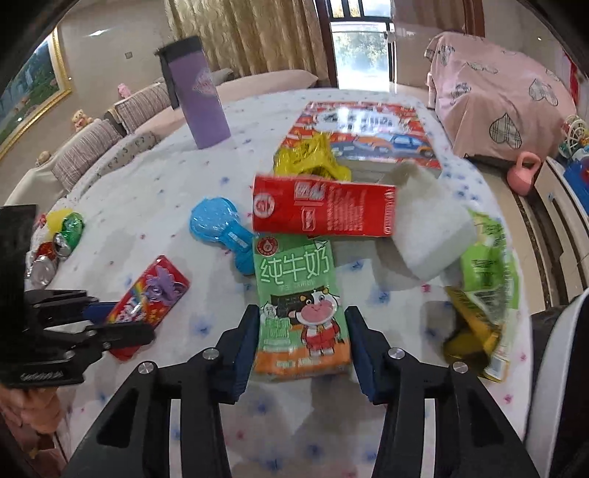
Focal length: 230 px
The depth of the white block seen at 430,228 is 12 centimeters.
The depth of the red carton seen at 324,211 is 12 centimeters.
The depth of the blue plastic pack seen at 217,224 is 18 centimeters.
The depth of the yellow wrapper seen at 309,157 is 16 centimeters.
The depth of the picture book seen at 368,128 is 22 centimeters.
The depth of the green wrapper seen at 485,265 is 11 centimeters.
